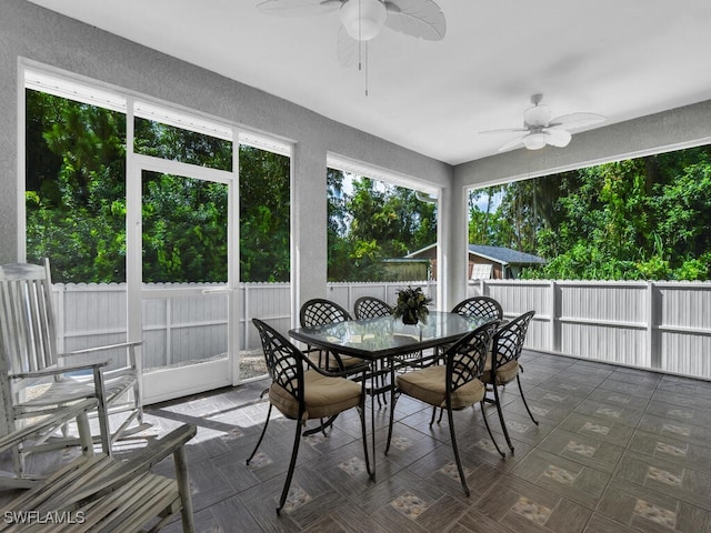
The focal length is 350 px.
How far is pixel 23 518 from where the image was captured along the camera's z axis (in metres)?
1.04

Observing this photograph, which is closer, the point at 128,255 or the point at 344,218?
the point at 128,255

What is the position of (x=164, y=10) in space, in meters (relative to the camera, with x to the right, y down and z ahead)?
(-1.32, -1.78, 2.42)

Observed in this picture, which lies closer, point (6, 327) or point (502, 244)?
point (6, 327)

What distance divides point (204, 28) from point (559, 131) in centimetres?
333

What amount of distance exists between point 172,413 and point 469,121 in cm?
438

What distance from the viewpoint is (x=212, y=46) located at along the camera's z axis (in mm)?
2803

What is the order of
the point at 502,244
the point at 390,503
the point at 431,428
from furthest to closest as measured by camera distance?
the point at 502,244, the point at 431,428, the point at 390,503

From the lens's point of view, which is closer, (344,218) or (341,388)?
(341,388)

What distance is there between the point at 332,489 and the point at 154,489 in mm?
985

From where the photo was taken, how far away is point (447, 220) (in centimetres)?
601

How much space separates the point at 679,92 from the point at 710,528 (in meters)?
3.89

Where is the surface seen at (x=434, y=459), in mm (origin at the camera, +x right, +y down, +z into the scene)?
(500, 1214, 2193)

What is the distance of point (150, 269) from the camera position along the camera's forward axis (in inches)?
118

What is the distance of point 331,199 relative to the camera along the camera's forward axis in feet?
17.1

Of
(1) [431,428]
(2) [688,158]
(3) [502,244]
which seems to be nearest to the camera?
(1) [431,428]

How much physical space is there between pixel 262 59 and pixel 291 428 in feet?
9.95

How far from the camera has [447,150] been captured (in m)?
5.30

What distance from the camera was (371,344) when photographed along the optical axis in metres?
2.15

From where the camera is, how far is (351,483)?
6.37 ft

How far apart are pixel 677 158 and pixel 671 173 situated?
180 mm

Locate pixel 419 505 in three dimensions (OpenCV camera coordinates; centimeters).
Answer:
(32, 121, 176)

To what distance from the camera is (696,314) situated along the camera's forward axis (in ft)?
12.8
